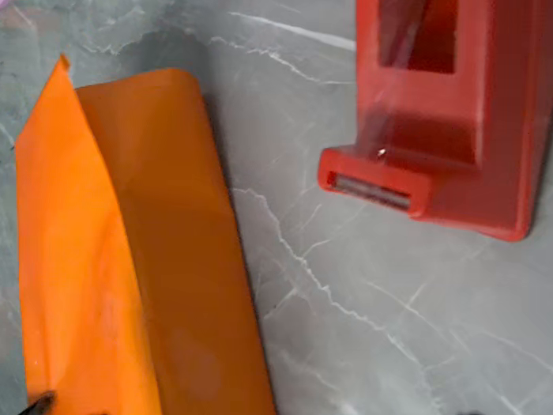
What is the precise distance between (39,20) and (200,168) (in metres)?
0.360

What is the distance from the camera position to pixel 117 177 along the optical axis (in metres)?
0.264

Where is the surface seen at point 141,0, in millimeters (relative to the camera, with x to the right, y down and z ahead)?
(-104, -153, 397)

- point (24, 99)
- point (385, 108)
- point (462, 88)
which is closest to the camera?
point (462, 88)

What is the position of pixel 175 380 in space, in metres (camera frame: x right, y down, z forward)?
(-0.044, 0.070, 0.247)

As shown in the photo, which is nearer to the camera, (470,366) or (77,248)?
(470,366)

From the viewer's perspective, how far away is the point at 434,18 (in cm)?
17.4

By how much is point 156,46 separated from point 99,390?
0.224m

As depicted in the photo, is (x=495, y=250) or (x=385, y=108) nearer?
(x=385, y=108)

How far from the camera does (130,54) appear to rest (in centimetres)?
40.4

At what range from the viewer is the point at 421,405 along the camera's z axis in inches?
9.07

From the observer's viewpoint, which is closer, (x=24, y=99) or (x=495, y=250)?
(x=495, y=250)

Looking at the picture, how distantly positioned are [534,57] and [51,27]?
1.589ft

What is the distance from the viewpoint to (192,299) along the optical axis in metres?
0.270

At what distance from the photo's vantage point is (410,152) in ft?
0.596

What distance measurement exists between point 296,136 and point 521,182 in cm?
12.6

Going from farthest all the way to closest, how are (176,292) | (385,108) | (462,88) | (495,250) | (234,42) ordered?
(234,42)
(176,292)
(495,250)
(385,108)
(462,88)

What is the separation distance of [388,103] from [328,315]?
0.386 feet

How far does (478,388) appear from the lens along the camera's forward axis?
0.700 feet

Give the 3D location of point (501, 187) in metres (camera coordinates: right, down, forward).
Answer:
(0.074, -0.007, 0.175)

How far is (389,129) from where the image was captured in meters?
0.186

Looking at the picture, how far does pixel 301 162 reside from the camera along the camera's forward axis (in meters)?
0.278

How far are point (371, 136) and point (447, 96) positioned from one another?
0.033 m
